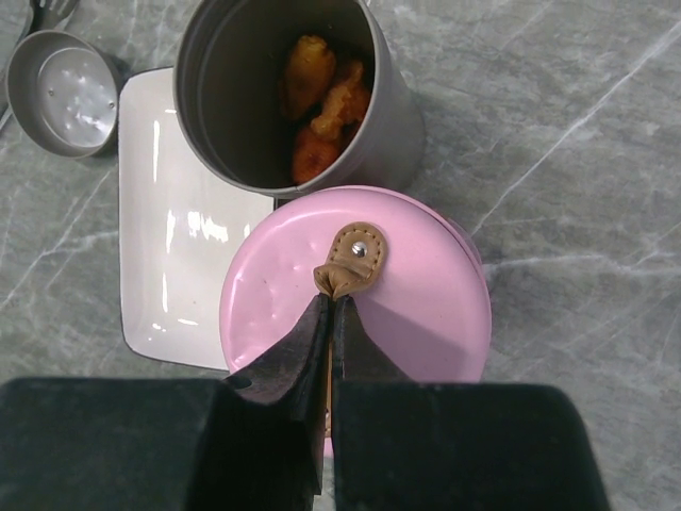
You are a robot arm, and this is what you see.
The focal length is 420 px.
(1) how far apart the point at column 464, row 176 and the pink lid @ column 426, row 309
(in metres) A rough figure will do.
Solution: About 0.19 metres.
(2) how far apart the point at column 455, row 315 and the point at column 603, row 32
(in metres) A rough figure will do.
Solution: About 0.26 metres.
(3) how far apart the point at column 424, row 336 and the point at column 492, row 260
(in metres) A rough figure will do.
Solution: About 0.18 metres.
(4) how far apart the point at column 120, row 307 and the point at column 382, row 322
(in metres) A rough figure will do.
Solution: About 0.31 metres.
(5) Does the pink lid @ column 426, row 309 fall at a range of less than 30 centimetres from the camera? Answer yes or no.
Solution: yes
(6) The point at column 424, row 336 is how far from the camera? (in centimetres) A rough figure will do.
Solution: Looks like 15 centimetres.
